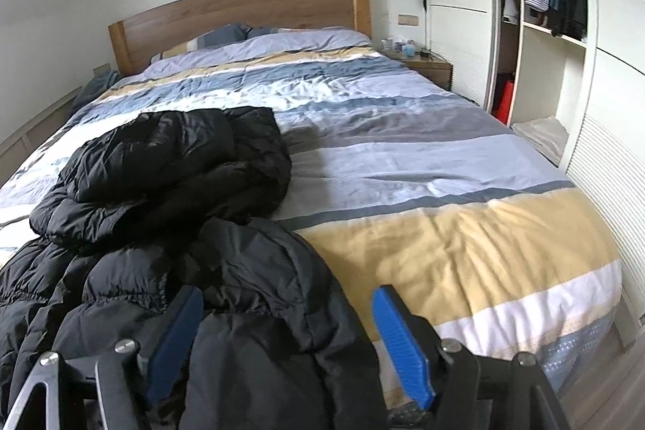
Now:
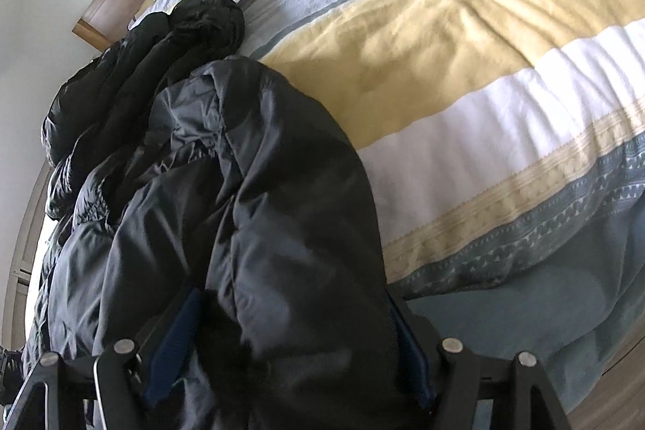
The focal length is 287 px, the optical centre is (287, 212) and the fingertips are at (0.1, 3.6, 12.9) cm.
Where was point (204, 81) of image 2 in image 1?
[282, 254]
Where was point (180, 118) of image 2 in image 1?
[254, 271]
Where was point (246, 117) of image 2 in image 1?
[320, 308]
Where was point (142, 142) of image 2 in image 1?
[190, 250]
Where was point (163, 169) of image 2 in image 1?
[228, 303]
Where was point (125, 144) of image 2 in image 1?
[167, 236]
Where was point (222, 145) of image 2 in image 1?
[302, 321]
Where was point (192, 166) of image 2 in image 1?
[265, 320]
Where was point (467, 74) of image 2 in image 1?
[433, 312]
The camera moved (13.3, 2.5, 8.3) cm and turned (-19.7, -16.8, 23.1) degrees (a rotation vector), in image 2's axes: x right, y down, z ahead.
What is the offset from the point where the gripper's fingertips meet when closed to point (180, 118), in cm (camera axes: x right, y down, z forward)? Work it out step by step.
In image 1: (254, 271)
Lens distortion: large, but it has little effect on this depth
Corrected for the turn = (254, 271) rotated by (19.7, 16.8, -23.1) degrees = (343, 164)
Shift in x = 343 - 180 = 163 px
Pixels from centre = 343 - 287 = 56 px
Depth = (focal length * move right - pixels from centre * move ahead) / shift = (287 * 13.3 - 56 * 8.3) / 163 = (3817.1 - 464.8) / 163 = 3352.3 / 163 = 20.6 cm
Right of the camera ≈ -8.4 cm
Down from the camera ≈ -7.4 cm
Offset = (right, down, depth) - fingertips = (-8.4, -7.4, 20.6) - (0.1, 3.6, 12.9) = (-8.5, -11.0, 7.7) cm
Would the fingertips close on that exact spot? no
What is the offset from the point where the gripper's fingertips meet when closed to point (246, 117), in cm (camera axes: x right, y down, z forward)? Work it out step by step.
In image 1: (320, 308)
Lens distortion: small
Corrected for the turn = (320, 308) rotated by (19.7, 16.8, -23.1) degrees = (424, 173)
Shift in x = 424 - 246 = 178 px
Pixels from centre = 424 - 287 = 137 px
Depth = (focal length * move right - pixels from centre * move ahead) / shift = (287 * 13.3 - 137 * 8.3) / 178 = (3817.1 - 1137.1) / 178 = 2680 / 178 = 15.1 cm
Right of the camera ≈ -2.3 cm
Down from the camera ≈ -5.3 cm
Offset = (right, down, depth) - fingertips = (-2.3, -5.3, 15.1) - (0.1, 3.6, 12.9) = (-2.4, -8.9, 2.2) cm
Would the fingertips close on that exact spot? no
